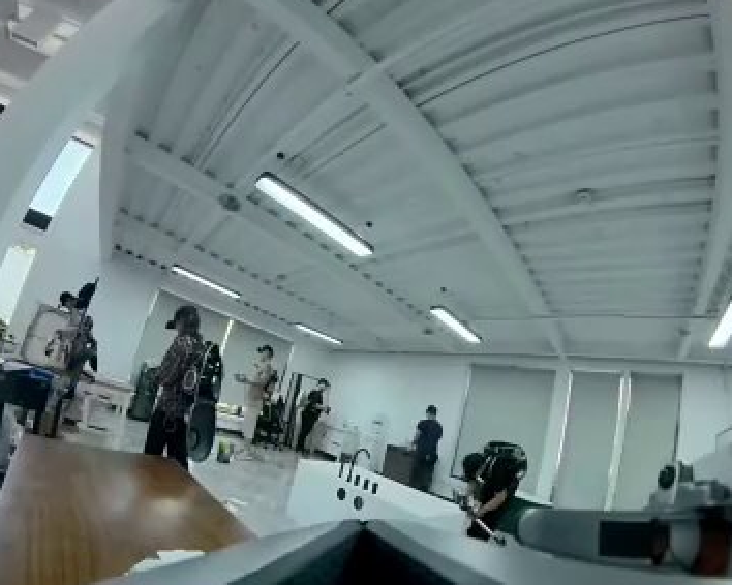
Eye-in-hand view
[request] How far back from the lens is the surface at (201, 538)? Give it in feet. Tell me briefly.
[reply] It's roughly 1.7 feet from the lens.
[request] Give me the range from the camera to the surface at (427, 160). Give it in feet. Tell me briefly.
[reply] Depth: 6.4 feet.
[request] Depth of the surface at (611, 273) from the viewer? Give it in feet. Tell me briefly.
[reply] It's about 8.8 feet away.
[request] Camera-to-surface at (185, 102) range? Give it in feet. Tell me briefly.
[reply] About 6.9 feet.
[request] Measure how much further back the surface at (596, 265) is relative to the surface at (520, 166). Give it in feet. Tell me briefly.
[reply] Just about 2.0 feet.
